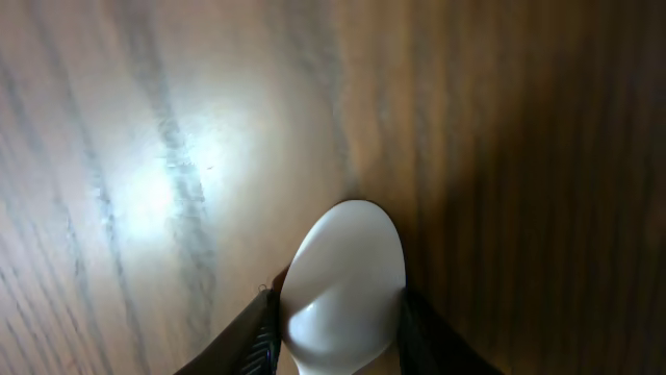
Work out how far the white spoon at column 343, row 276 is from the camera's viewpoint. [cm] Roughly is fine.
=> 8 cm.
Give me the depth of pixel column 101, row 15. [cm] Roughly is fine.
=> 8 cm.
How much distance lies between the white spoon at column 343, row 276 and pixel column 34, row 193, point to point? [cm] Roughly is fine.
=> 9 cm.
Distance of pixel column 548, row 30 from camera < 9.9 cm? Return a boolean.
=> True
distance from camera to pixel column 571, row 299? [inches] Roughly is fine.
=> 4 in.
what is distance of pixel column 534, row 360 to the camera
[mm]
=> 100 mm.
